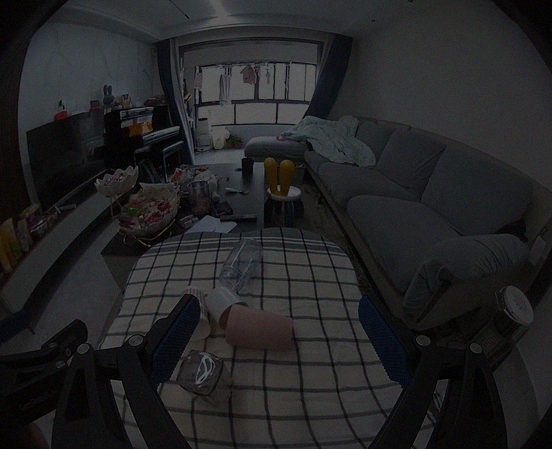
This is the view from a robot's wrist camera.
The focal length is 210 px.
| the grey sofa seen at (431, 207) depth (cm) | 110.4 |
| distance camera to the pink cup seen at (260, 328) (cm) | 31.5 |
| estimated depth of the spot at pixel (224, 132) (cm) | 416.6 |
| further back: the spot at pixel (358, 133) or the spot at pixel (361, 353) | spot at pixel (358, 133) |
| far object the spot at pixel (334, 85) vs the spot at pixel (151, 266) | spot at pixel (334, 85) |
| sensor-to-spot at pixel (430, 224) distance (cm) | 91.1 |
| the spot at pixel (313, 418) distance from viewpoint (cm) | 22.9 |
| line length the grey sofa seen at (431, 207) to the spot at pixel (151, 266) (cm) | 148.2 |
